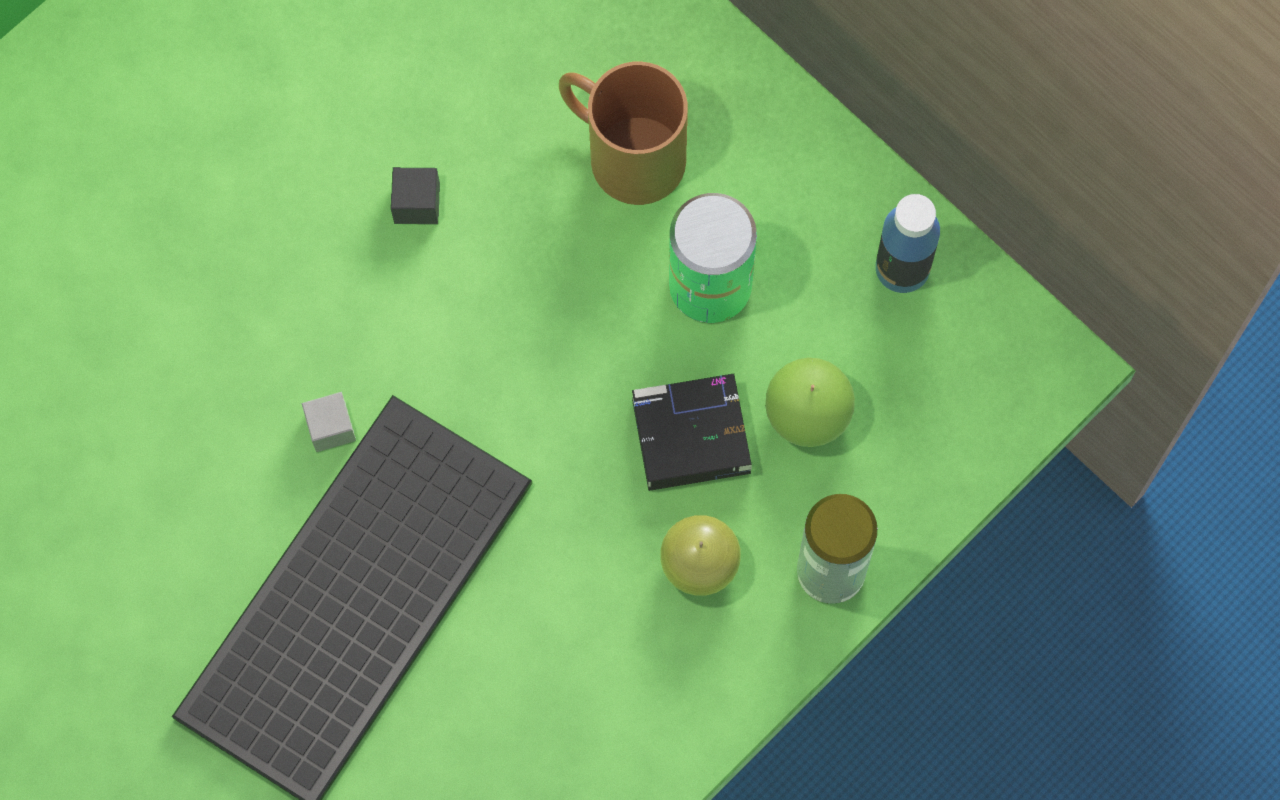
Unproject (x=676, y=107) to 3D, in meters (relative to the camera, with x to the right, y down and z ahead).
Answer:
(0.029, -0.230, 2.273)

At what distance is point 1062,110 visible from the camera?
2528 mm

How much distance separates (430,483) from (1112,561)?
1143 mm

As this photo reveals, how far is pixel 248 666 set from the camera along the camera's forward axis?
2.192 meters

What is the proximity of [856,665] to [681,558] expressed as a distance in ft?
3.205

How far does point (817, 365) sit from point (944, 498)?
14.6 cm

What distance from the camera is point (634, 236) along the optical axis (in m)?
2.311

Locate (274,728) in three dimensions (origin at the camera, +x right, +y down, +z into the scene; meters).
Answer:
(-0.275, 0.247, 2.178)

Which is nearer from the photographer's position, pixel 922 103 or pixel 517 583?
pixel 517 583

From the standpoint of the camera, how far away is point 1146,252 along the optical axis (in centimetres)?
261.6

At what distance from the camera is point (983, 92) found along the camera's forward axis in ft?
8.645

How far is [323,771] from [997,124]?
0.921 meters

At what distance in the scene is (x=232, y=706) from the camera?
2.183 metres

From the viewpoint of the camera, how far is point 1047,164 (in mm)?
2643

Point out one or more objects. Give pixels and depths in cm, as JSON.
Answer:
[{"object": "can", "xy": [836, 548], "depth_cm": 209.6}]

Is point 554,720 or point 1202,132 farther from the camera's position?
point 1202,132

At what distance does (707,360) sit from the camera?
89.76 inches

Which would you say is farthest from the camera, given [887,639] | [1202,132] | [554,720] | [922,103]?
[887,639]
